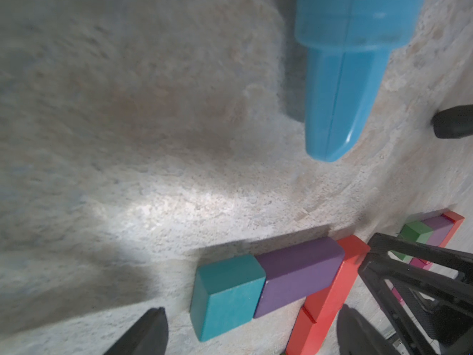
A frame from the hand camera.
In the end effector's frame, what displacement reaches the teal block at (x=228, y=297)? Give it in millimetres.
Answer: 11 mm left, then 1 mm up, then 7 mm forward
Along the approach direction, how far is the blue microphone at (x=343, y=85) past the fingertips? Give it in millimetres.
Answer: 10 mm
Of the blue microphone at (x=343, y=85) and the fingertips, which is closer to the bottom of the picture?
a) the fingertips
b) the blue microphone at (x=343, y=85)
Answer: a
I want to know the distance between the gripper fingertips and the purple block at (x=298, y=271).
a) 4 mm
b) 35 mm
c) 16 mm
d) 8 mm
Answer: b
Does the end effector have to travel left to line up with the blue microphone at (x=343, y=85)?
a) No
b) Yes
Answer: a
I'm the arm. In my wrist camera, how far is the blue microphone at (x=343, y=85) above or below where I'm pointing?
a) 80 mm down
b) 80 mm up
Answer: b
